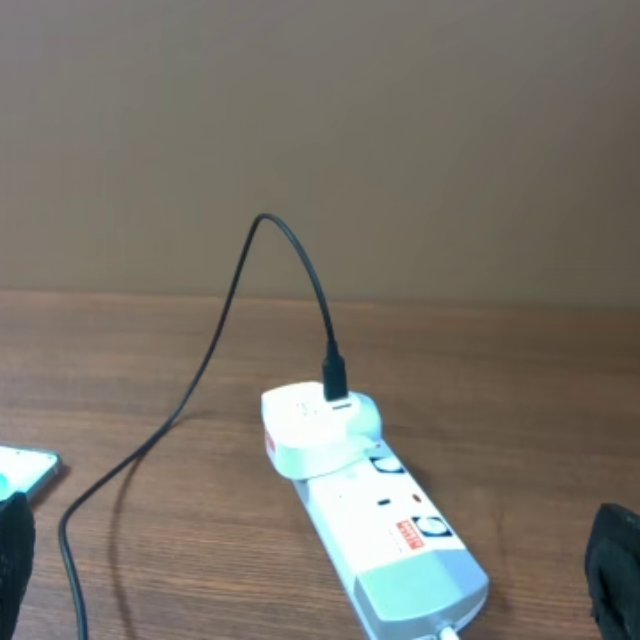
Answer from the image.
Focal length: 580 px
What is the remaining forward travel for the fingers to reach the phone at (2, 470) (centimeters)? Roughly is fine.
23 cm
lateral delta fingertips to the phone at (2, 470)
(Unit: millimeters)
206 mm left
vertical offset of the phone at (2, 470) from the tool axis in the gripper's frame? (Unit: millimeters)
179 mm down
